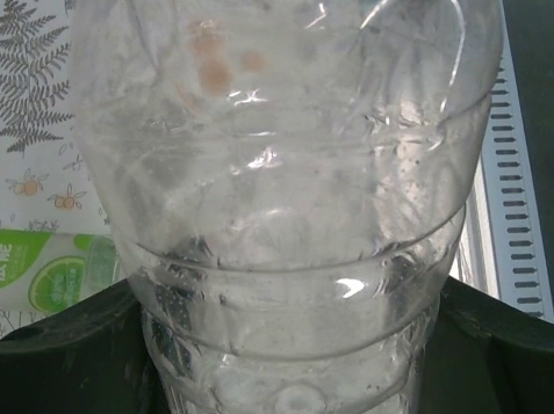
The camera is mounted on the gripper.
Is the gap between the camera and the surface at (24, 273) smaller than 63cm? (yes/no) Yes.
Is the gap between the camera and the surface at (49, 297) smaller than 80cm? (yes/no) Yes.
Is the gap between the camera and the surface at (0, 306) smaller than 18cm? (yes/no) No.
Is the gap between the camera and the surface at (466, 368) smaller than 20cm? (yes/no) Yes.
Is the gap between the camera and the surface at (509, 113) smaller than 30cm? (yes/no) No.
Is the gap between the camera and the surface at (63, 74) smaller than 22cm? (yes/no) No.
